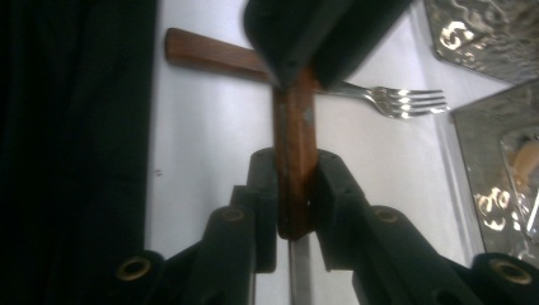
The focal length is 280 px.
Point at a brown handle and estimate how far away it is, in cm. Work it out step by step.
Position in the image: (193, 51)
Endpoints: (214, 72), (220, 40)
Size in the image = √((220 − 214)² + (72 − 40)²) = 33 px
Physical size ≈ 1.5 cm
Distance = focal length × physical size / size in the image = 280 × 1.5 / 33 = 12.7 cm
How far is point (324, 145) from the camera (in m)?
0.167
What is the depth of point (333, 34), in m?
0.084
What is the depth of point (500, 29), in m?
0.225
